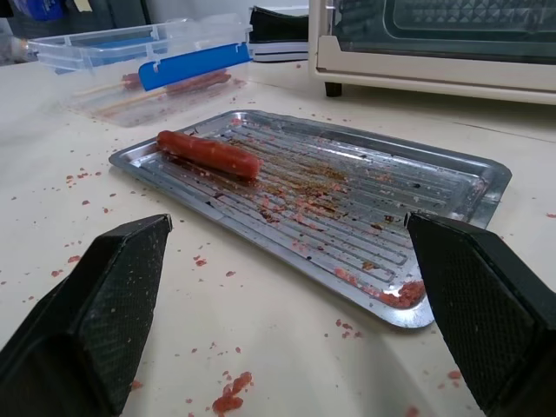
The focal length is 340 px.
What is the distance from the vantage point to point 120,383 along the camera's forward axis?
0.225ft

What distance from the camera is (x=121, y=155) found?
0.832 ft

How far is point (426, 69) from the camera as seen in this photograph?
0.31m

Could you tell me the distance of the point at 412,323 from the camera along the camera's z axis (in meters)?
0.12

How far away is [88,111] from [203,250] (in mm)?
317

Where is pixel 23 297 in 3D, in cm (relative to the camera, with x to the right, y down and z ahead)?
(-10.6, 3.8, 14.5)

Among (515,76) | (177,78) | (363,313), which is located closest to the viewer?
(363,313)

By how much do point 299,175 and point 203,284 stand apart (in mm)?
108

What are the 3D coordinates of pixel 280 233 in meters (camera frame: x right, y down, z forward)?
(0.004, 0.013, 0.171)

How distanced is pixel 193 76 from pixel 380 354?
0.33m

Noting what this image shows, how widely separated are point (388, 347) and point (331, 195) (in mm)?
104

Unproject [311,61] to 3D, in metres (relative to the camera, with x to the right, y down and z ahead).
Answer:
(0.040, -0.150, 0.350)

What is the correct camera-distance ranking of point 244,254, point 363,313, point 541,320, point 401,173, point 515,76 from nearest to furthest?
point 541,320 → point 363,313 → point 244,254 → point 401,173 → point 515,76

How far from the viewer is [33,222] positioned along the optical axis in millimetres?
197

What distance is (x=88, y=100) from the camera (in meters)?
0.39

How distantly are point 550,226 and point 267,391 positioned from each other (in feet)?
0.53

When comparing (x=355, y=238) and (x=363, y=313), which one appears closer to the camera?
(x=363, y=313)

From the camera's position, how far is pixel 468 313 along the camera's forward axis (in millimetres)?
72

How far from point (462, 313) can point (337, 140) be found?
0.21 meters

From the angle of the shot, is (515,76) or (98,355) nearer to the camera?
(98,355)

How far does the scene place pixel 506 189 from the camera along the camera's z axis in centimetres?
20.2

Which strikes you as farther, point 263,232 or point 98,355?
point 263,232

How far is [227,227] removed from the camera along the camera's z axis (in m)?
0.17
